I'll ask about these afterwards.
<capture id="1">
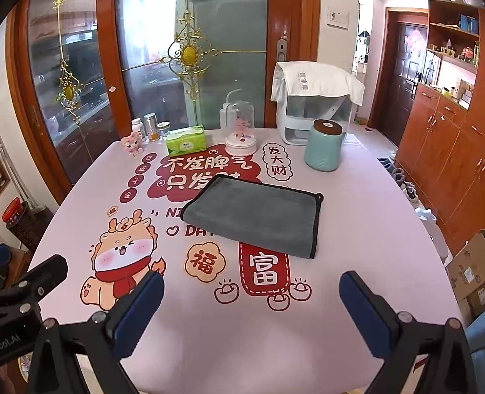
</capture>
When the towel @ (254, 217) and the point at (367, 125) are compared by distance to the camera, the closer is the towel @ (254, 217).
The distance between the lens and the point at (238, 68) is 72.6cm.
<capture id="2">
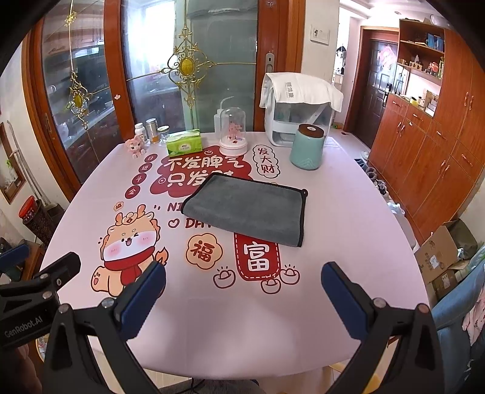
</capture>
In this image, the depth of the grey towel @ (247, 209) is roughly 46.7cm.
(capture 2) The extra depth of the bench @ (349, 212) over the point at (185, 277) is 13.0cm.
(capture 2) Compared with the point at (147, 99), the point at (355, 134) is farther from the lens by 208.8cm.
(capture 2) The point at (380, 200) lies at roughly 52.0cm from the camera.
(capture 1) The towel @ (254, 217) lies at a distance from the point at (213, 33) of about 71.2cm.
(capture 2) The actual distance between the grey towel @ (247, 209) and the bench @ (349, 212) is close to 30.0cm.
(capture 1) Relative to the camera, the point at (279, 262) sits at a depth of 39.3cm.
